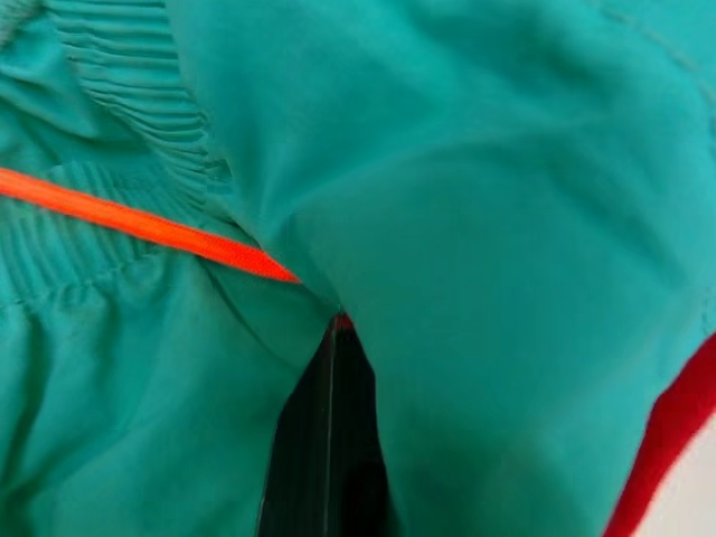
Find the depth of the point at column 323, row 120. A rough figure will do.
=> Roughly 7 centimetres
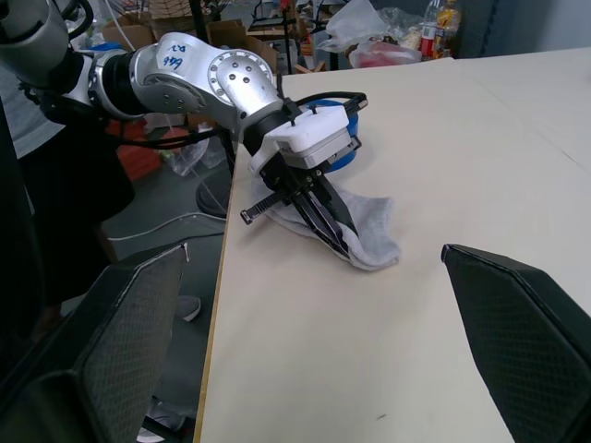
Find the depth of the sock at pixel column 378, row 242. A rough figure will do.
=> Roughly 31 centimetres
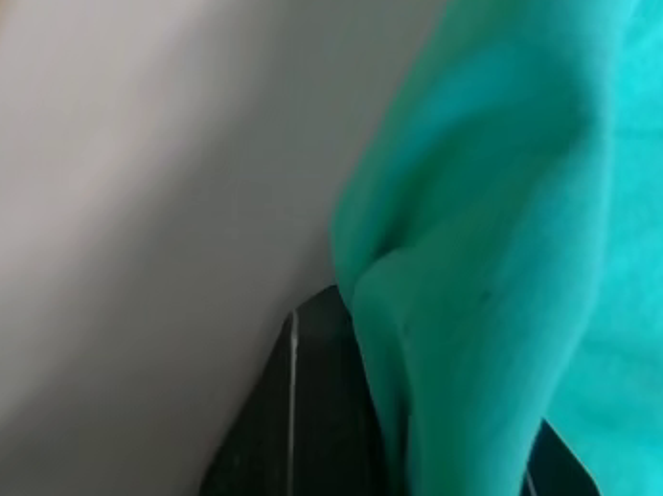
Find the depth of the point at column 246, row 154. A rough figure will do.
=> Roughly 10 centimetres
